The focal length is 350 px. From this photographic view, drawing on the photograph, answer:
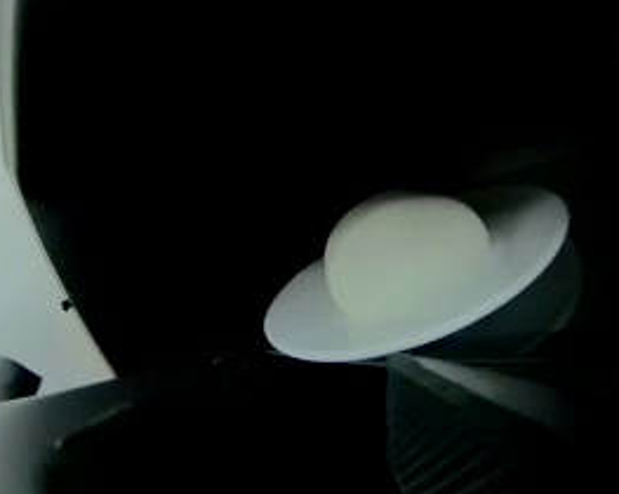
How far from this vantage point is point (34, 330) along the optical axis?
15.53 inches

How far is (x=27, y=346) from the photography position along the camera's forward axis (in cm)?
38.6

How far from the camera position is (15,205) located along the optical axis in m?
0.394

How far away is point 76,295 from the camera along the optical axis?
0.172 metres

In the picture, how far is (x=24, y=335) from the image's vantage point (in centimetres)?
38.6

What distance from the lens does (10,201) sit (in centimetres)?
39.0

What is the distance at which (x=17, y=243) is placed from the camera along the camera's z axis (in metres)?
0.393

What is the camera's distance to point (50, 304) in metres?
0.412

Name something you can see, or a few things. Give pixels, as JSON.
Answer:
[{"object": "white plate", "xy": [521, 238]}]
